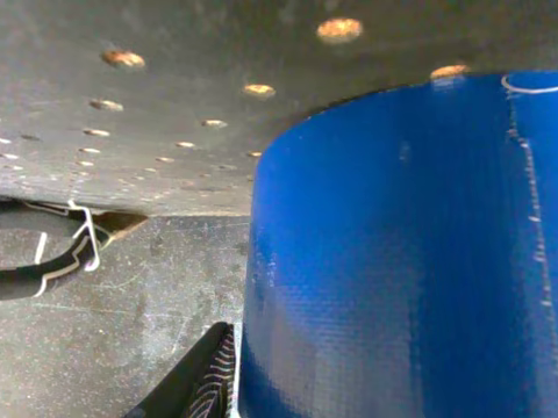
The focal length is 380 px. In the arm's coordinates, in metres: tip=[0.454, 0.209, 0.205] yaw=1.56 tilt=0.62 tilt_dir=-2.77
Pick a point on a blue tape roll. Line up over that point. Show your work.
Blue tape roll: at (437, 256)
Going straight down, the gripper lands at: (354, 271)
Error right in the picture ~ 0.033 m
Error up in the picture ~ 0.021 m
Picture right, in the arm's axes = (cos(yaw), sin(yaw)) = (cos(1.56), sin(1.56)) = (0.011, 1.000)
Picture up, in the arm's axes = (-sin(yaw), cos(yaw)) = (-1.000, 0.011)
Move = error right * picture right + error up * picture up = 0.033 * (0.011, 1.000) + 0.021 * (-1.000, 0.011) = (-0.021, 0.033) m
New position = tip + move = (0.454, 0.209) + (-0.021, 0.033) = (0.433, 0.242) m
Length of the move = sqrt((-0.021)**2 + 0.033**2) = 0.039 m
Lined up to begin with (within 0.02 m)? 0.039 >= 0.02, so no
